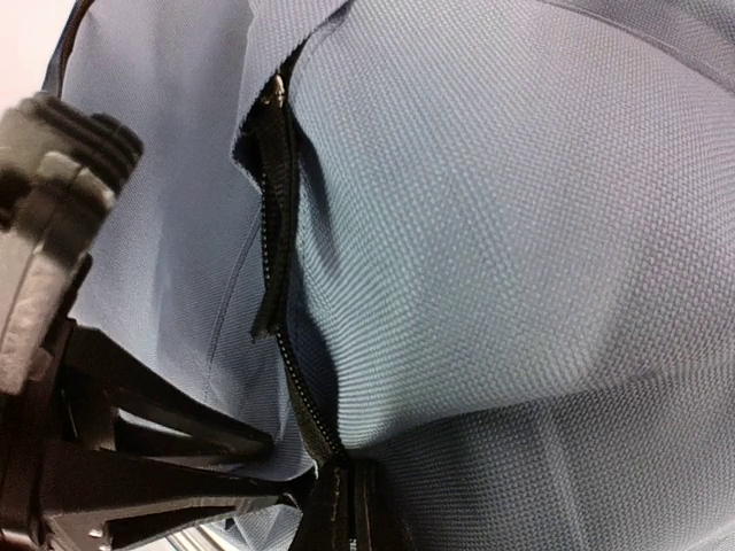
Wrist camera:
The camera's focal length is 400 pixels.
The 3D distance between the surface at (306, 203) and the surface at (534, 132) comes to 5.5 cm.
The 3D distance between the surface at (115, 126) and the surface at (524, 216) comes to 8.3 cm.
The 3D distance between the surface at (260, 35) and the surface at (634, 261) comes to 10.3 cm.
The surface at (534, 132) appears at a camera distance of 6.8 cm.
